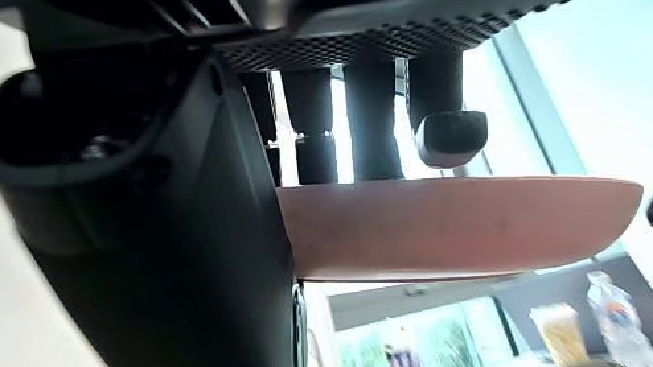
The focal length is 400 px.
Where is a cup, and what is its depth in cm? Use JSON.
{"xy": [555, 321], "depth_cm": 78.3}
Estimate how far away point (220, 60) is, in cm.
6.2
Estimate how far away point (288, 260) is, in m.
0.088
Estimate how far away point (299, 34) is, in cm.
6.4
